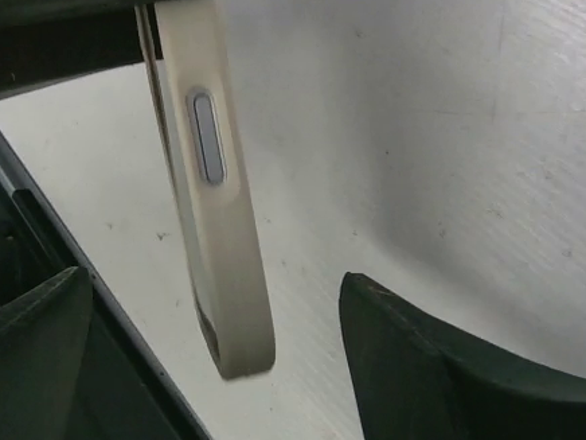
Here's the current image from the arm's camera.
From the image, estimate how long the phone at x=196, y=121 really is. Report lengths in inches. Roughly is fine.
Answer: 3 in
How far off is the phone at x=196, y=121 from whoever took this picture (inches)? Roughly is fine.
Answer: 4 in
